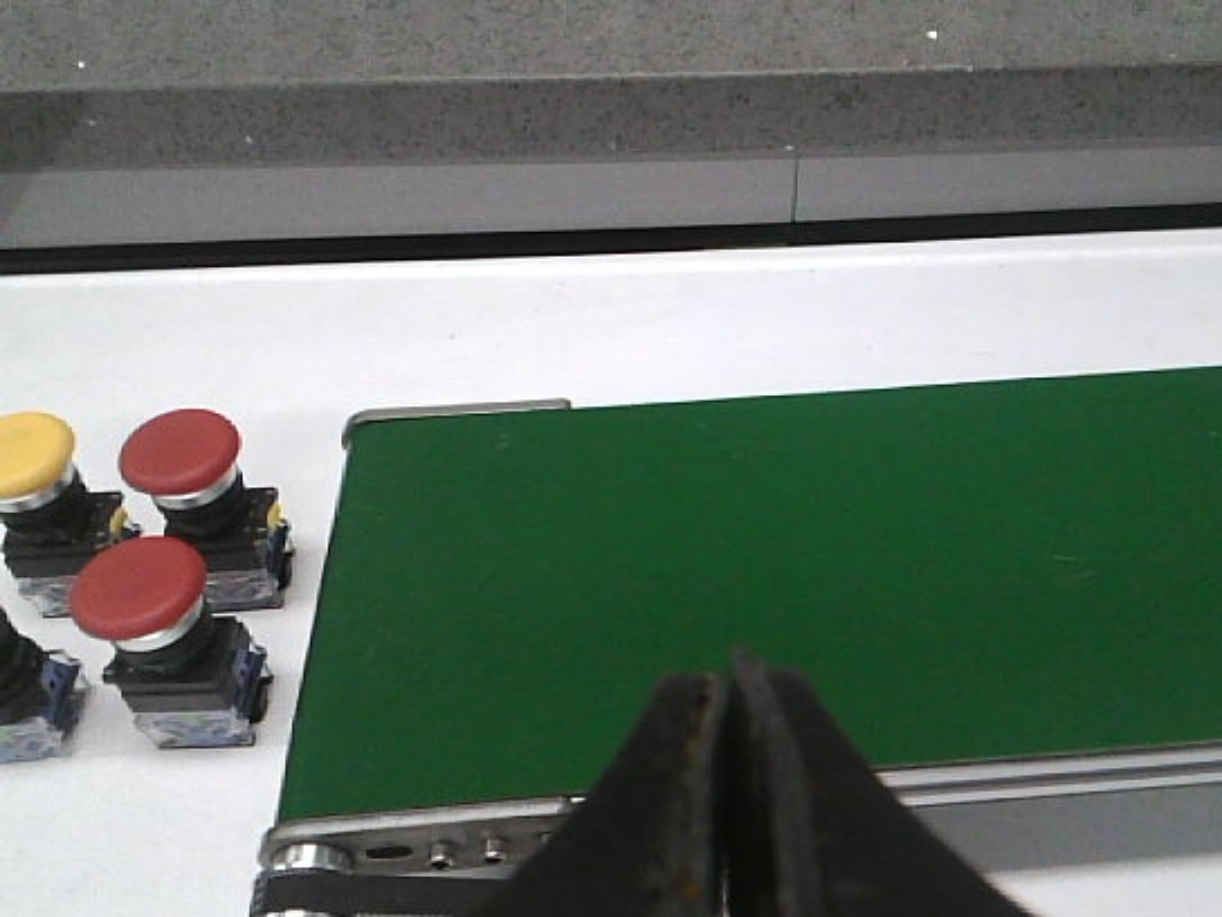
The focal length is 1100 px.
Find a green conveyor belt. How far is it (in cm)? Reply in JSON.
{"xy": [1164, 556], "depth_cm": 34.6}
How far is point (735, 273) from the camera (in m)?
0.560
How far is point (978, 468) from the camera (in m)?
0.373
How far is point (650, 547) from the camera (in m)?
0.351
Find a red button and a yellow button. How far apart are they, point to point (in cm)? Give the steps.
Red button: at (183, 450), depth ≈ 36.9 cm
Yellow button: at (37, 439), depth ≈ 37.1 cm
Offset across the image ≈ 5.0 cm
Depth offset = 37.1 - 36.9 = 0.2 cm
Straight-line distance = sqrt(offset across the image^2 + depth offset^2) = sqrt(5.0^2 + 0.2^2) = 5.0 cm
